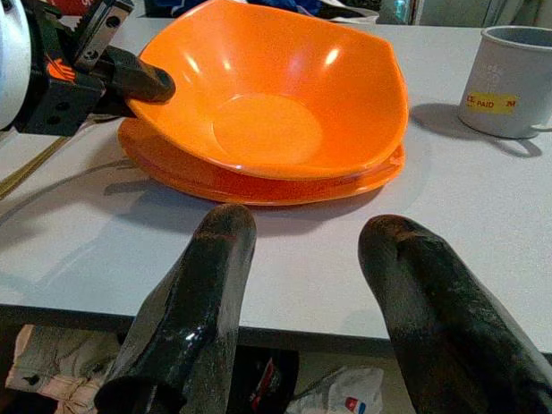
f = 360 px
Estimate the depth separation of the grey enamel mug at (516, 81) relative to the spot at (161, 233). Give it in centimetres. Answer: Approximately 7.3 centimetres
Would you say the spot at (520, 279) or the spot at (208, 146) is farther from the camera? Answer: The spot at (208, 146)
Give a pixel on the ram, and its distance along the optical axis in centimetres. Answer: Ram not visible
